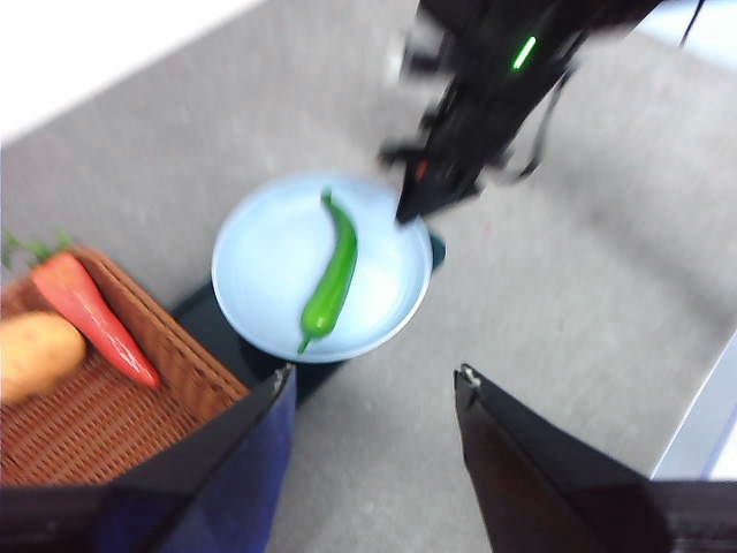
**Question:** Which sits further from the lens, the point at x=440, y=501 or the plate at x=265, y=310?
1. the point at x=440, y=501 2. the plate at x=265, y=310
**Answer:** 2

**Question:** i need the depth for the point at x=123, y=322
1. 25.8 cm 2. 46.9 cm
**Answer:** 2

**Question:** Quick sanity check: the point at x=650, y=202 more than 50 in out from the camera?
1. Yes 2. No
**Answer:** 2

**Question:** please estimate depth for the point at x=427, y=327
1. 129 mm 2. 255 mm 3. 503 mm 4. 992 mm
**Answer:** 3

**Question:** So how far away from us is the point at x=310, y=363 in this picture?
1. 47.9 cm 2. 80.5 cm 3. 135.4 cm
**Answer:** 1

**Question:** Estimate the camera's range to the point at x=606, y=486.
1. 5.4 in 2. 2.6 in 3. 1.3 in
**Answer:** 2

